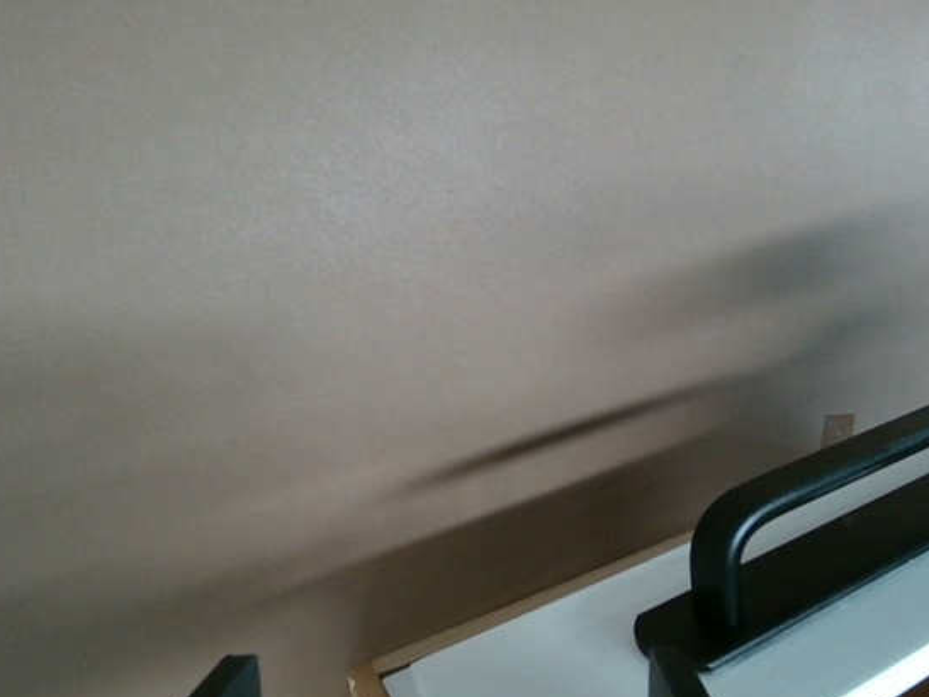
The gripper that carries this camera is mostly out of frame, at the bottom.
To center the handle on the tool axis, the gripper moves 10.4 cm right and 3.2 cm up.
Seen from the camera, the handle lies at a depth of 22.0 cm.
